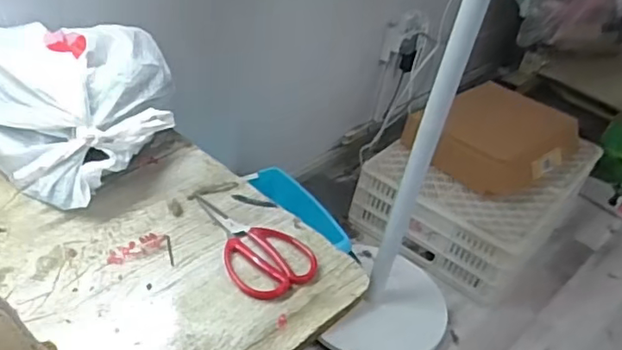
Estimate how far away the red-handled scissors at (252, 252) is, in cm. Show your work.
Edges: (199, 205), (315, 256)
Actual size parallel to the image plane ≈ 14.7 cm
Apparent size = √((315 − 199)² + (256 − 205)²) = 127 px
Focal length ≈ 580 px
Distance = focal length × actual size / apparent size = 580 × 14.7 / 127 = 67.1 cm
